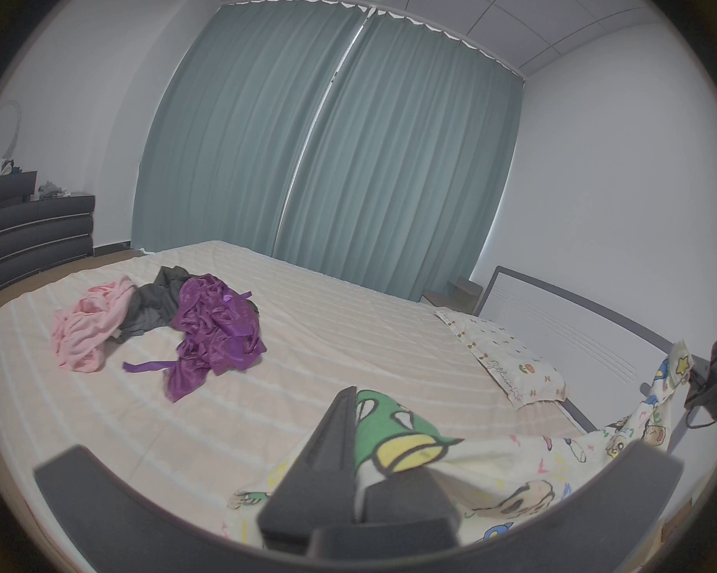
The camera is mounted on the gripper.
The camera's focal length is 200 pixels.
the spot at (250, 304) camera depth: 56.0 cm
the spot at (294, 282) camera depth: 95.6 cm
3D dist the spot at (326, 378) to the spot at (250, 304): 32.2 cm
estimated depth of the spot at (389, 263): 155.0 cm
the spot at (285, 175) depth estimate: 132.9 cm
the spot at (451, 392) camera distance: 51.6 cm
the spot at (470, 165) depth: 135.4 cm
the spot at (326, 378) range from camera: 43.5 cm
